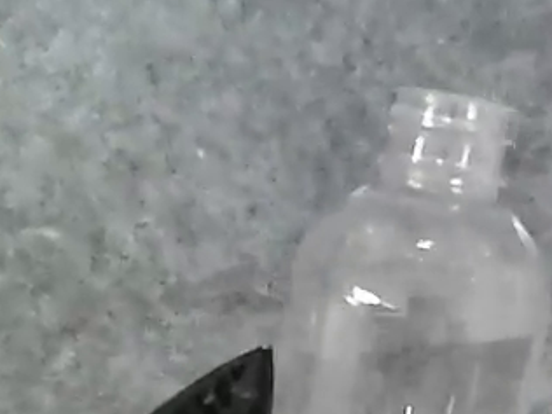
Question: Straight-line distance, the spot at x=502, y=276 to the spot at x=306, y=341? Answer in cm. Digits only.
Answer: 4.0

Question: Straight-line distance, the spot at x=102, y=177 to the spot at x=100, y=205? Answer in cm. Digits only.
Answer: 0.5

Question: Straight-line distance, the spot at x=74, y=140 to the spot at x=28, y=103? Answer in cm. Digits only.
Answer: 0.9

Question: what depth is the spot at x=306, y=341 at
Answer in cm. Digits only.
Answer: 14.6

